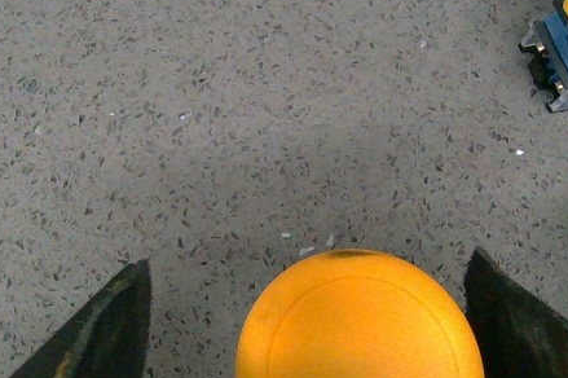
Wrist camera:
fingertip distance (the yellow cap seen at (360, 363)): 30 millimeters.
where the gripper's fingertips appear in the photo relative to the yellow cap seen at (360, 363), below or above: Above.
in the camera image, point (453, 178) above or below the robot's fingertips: Above.
